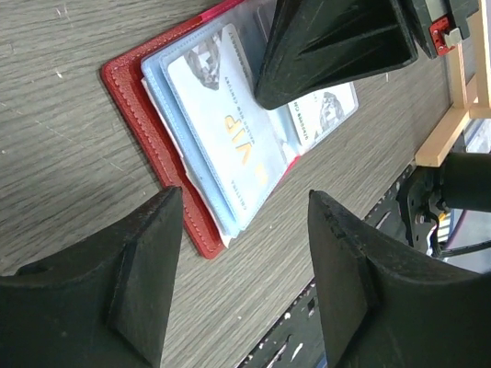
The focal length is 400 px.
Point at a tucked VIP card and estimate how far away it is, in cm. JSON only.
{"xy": [209, 74], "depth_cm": 18.4}
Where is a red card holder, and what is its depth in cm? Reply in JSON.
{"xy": [122, 74], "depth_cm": 15.7}
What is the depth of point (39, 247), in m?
0.140
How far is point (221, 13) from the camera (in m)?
0.197
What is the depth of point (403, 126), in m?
0.384
